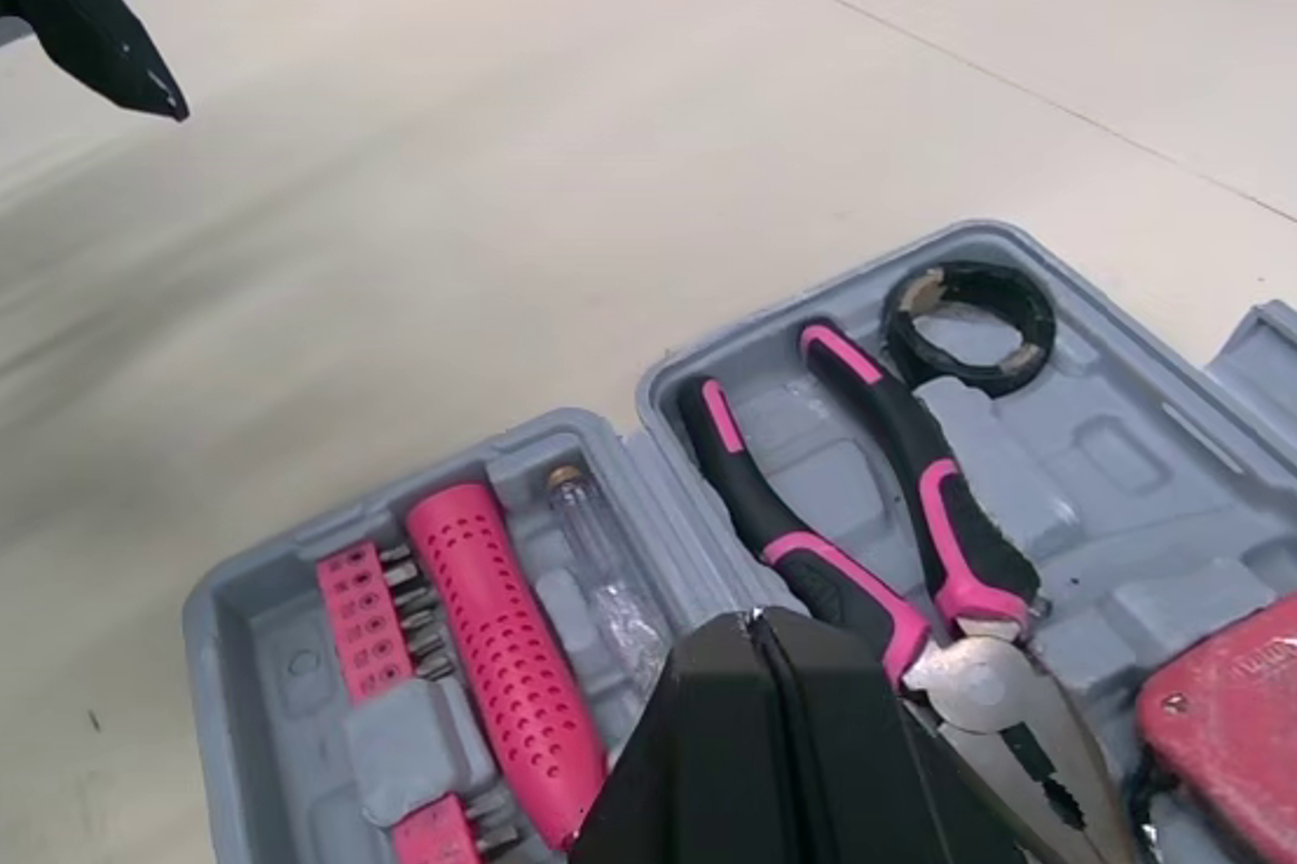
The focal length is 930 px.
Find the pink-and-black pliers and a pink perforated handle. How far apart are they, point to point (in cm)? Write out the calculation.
Pink-and-black pliers: at (1010, 724), depth ~ 18.6 cm
Pink perforated handle: at (546, 743), depth ~ 19.8 cm
Difference across the image ~ 9.5 cm
Depth difference = 19.8 - 18.6 = 1.2 cm
Distance = sqrt(difference across the image**2 + depth difference**2) = sqrt(9.5**2 + 1.2**2) = 9.6 cm
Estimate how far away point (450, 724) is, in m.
0.207
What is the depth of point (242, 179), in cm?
40.2
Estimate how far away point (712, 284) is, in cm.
30.7
